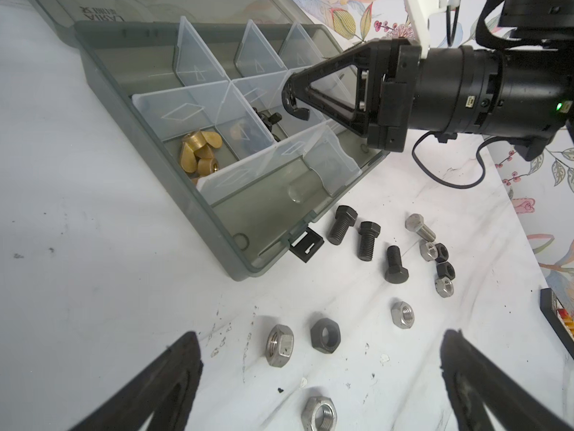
For the threaded silver nut @ (402, 311) to come early in a sideways sweep across the picture, which side should the sweep start on, right or left? right
In which direction, left or right, would the black hex nut @ (443, 254) travel across the frame if it were taken away from the middle? right
